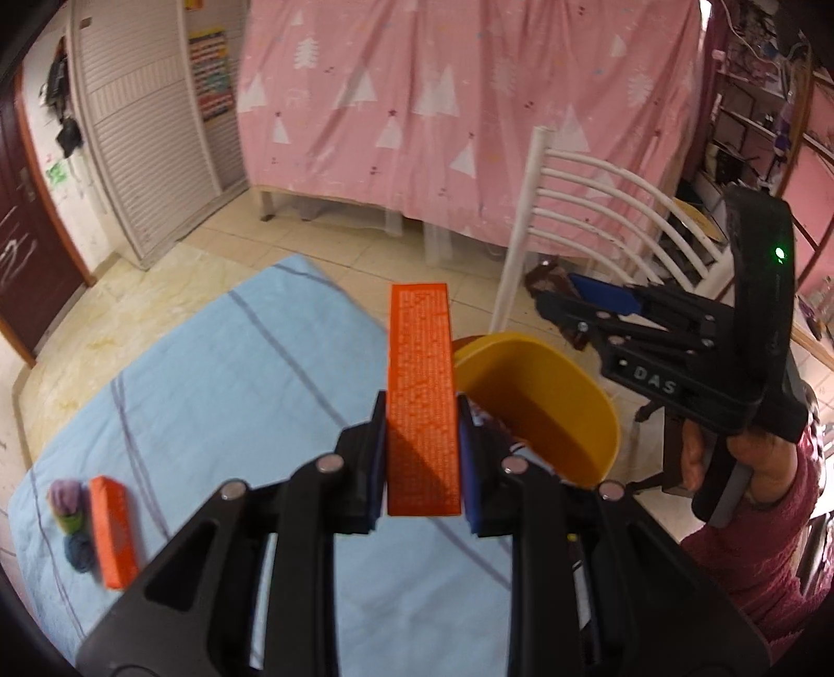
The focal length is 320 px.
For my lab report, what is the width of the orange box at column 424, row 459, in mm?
22 mm
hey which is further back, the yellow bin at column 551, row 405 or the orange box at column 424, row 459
The yellow bin is the more distant one.
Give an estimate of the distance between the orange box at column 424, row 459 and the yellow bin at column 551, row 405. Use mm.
Roughly 387 mm in a straight line.
